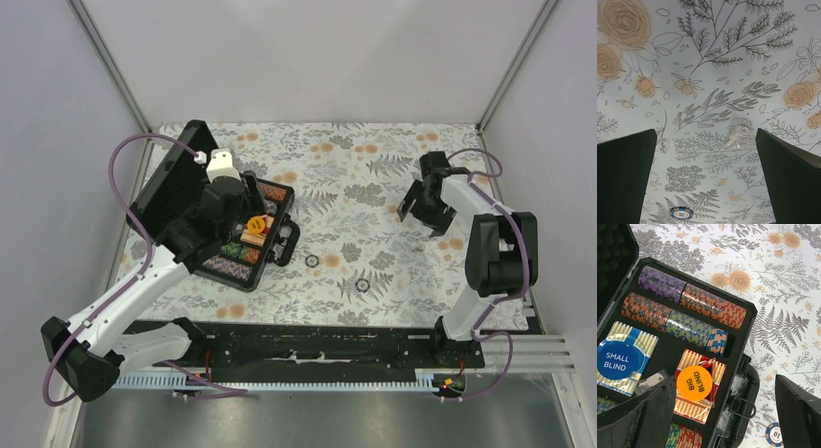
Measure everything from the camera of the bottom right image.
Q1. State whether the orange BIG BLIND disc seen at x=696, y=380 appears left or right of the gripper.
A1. Confirmed: left.

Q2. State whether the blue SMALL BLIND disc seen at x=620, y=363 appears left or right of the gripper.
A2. Confirmed: left.

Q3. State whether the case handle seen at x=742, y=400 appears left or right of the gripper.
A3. Confirmed: right.

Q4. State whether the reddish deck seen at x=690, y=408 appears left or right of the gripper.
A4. Confirmed: left.

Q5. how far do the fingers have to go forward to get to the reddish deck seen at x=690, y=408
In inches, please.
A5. About 2.6 in, forward only.

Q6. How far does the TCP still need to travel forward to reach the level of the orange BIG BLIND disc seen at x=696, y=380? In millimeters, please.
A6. The orange BIG BLIND disc seen at x=696, y=380 is 92 mm ahead.

